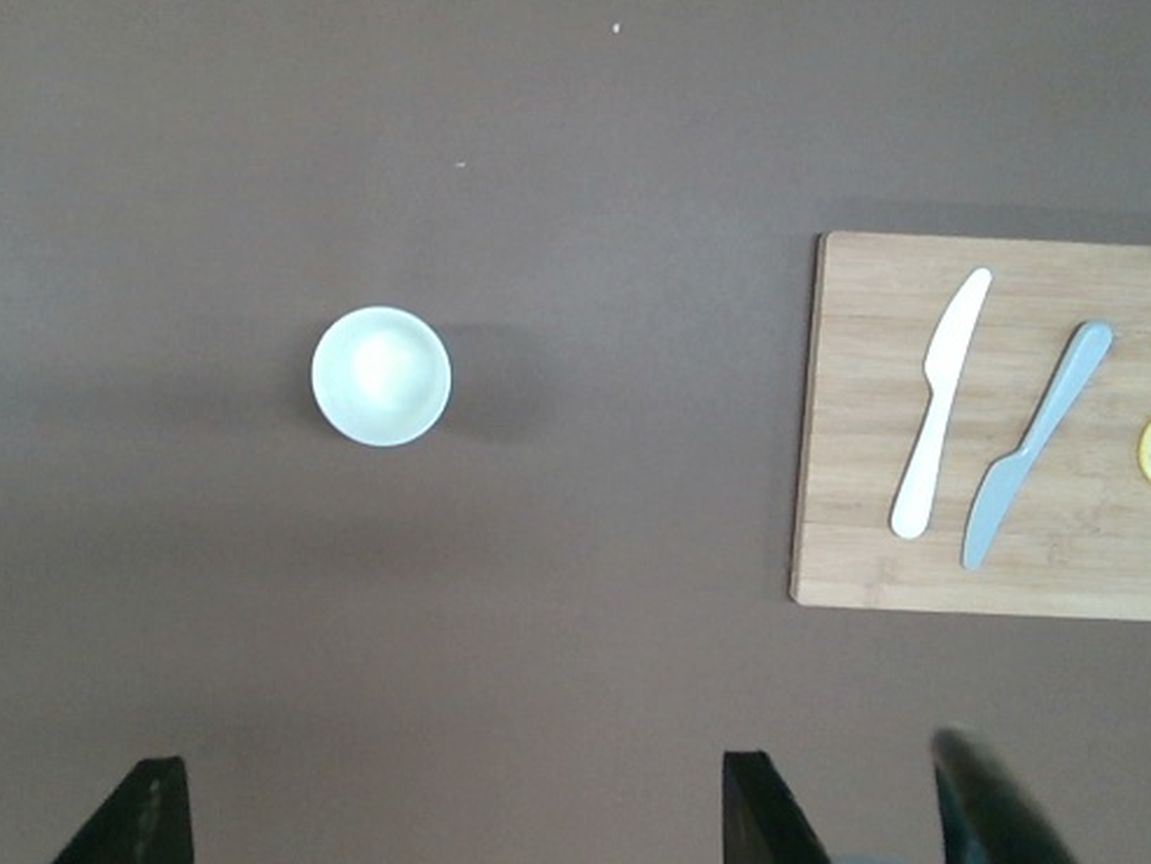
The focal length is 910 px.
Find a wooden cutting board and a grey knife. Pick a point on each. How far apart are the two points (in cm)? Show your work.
Wooden cutting board: pixel (1093, 545), depth ≈ 57.8 cm
Grey knife: pixel (1086, 346), depth ≈ 56.0 cm
Offset across the image ≈ 12.7 cm
Depth offset = 57.8 - 56.0 = 1.8 cm
Straight-line distance = sqrt(offset across the image^2 + depth offset^2) = sqrt(12.7^2 + 1.8^2) = 12.8 cm
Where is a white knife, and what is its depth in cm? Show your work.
Pixel: (958, 323)
Edges: (901, 535), (968, 279)
Size in the image = sqrt((968 - 901)^2 + (535 - 279)^2) = 265 px
Actual size ≈ 16.5 cm
Distance from the camera = focal length * actual size / size in the image = 910 * 16.5 / 265 = 56.7 cm
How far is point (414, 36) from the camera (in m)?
0.555
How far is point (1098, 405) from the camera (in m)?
0.566
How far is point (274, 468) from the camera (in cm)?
58.6
